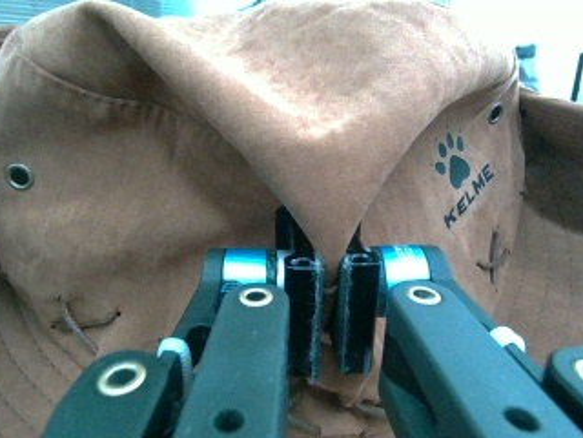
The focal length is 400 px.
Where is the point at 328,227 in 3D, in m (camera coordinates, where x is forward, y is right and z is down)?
(0.092, 0.008, 0.002)

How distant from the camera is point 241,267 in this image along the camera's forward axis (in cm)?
8.7

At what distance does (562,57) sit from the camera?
2798 mm

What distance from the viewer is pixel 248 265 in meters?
0.087

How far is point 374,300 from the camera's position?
0.091 meters

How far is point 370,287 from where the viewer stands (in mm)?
90

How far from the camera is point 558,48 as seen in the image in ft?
9.197

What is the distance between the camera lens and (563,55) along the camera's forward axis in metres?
2.789

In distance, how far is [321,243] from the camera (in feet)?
0.304
